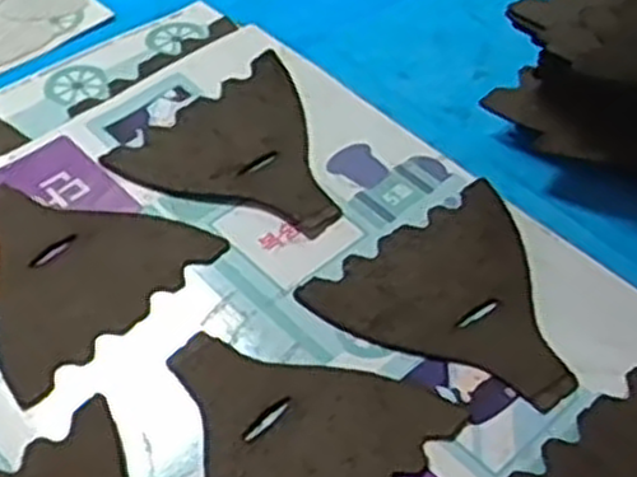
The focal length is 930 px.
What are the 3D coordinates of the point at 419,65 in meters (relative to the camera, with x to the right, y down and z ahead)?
(0.070, -0.120, 0.636)

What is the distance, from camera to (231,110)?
1.923 feet

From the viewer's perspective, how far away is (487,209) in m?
0.531

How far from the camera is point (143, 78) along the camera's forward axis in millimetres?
614

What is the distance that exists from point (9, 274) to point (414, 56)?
30.5cm

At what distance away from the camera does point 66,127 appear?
1.910ft

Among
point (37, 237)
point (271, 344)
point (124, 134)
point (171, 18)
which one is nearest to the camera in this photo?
point (271, 344)

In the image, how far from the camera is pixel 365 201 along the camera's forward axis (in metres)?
0.539

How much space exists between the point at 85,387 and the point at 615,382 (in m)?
0.260

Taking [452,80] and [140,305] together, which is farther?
[452,80]

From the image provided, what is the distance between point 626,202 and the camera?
53.3 cm

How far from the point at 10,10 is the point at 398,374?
1.337ft

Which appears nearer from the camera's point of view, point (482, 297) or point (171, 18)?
point (482, 297)

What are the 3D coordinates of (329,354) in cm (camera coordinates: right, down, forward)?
(0.6, 5.8, 47.1)

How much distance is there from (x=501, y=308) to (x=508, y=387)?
47 millimetres

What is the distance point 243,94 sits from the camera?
595 mm

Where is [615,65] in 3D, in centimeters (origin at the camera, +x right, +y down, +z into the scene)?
(16.4, -9.6, 50.1)

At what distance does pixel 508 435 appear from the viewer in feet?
1.431

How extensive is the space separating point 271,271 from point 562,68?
8.10 inches

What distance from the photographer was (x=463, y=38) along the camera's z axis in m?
0.657

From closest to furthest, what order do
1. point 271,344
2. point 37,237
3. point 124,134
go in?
point 271,344 → point 37,237 → point 124,134

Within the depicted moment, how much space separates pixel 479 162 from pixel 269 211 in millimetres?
134

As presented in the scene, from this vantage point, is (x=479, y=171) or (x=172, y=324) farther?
(x=479, y=171)
